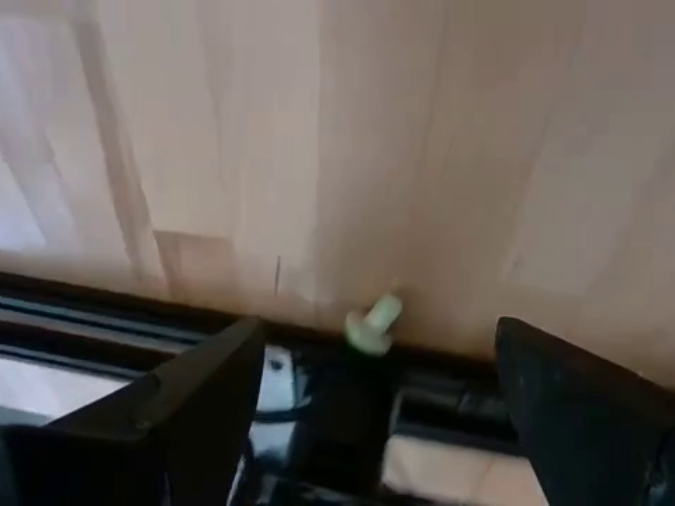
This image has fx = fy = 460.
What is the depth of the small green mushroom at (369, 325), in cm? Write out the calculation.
Physical span ≈ 3.2 cm
Edge pixels: (362, 351), (378, 298)
Span in pixels = √((378 - 362)² + (351 - 298)²) = 55 px
Depth = focal length · physical span / span in pixels = 460 · 3.2 / 55 = 26.8 cm
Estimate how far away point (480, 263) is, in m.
0.24
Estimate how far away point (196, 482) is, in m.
0.07
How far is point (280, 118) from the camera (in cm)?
20.4
